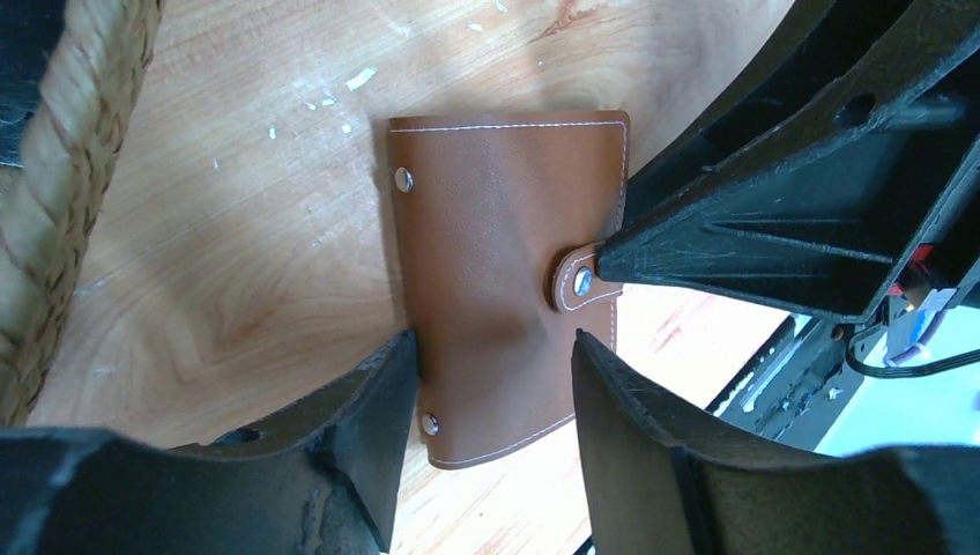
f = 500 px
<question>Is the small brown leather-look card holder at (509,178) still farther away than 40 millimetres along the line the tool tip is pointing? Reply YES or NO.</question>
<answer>NO</answer>
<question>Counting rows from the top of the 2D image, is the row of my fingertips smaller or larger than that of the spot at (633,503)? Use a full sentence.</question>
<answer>The row number is smaller for the fingertips.</answer>
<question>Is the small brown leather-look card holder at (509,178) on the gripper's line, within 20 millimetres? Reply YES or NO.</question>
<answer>NO</answer>
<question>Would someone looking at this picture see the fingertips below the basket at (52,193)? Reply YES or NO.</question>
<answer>YES.</answer>
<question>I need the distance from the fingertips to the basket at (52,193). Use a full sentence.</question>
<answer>Measured at the fingertips, my distance to the basket at (52,193) is 110 millimetres.</answer>
